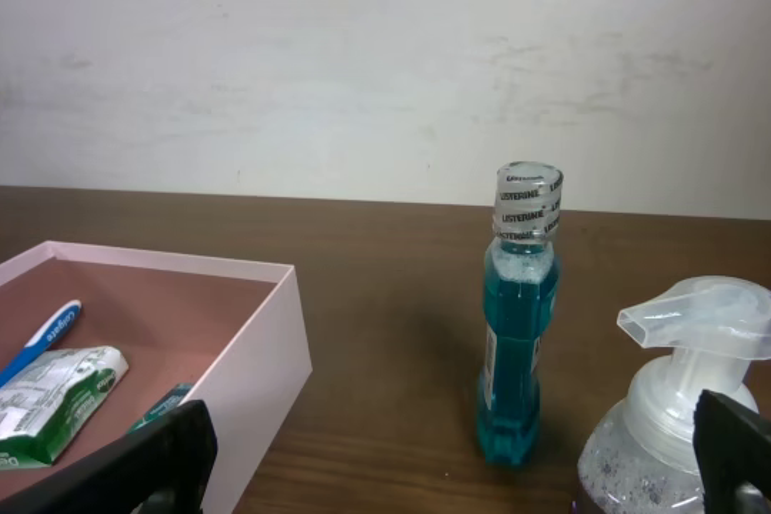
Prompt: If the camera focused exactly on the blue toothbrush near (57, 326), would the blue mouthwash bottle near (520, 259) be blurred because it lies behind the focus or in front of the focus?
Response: in front of the focus

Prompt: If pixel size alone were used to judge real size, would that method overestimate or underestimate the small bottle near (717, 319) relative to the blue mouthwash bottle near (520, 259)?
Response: overestimate

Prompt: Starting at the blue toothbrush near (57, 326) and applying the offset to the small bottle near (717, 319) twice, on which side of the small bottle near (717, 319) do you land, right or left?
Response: right

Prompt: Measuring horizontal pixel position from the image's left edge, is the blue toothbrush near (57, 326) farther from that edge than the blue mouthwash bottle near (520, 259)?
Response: no

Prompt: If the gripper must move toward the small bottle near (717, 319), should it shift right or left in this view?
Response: right

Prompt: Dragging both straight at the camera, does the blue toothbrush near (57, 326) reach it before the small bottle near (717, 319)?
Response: no

